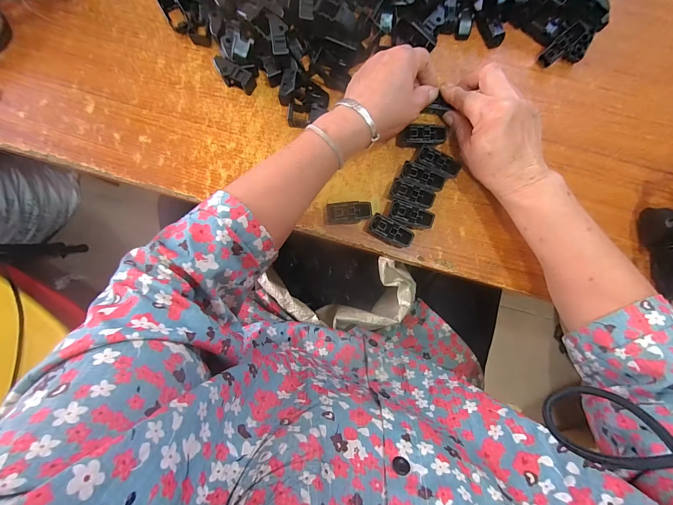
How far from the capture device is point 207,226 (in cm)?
24.4

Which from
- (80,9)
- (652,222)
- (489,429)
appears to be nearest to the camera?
(489,429)

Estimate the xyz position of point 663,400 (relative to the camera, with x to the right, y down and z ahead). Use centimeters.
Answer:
(25.1, 11.3, 23.2)

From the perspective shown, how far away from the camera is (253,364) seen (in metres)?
0.247

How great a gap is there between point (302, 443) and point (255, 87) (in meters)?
0.370

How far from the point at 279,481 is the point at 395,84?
0.319 metres

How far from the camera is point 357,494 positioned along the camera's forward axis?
19.1cm

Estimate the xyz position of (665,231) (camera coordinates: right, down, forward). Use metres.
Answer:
(0.352, -0.022, 0.323)

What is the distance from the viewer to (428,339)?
434mm

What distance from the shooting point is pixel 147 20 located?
0.369 meters

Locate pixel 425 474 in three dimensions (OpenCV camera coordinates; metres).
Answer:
(0.060, 0.149, 0.203)

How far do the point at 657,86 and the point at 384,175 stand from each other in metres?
0.358

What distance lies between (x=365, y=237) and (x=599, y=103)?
1.092 ft

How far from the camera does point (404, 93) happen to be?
0.289m

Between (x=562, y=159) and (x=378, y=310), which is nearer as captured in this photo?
(x=562, y=159)

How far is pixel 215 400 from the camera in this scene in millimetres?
190

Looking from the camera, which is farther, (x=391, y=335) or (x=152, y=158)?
(x=391, y=335)

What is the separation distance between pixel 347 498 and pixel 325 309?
1.049 feet

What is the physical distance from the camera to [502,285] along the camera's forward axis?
1.144 ft

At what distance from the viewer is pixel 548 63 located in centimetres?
36.6

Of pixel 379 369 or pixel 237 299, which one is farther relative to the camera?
pixel 379 369

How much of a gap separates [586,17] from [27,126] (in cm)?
66.9

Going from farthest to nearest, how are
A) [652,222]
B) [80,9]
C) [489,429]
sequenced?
[80,9] → [652,222] → [489,429]
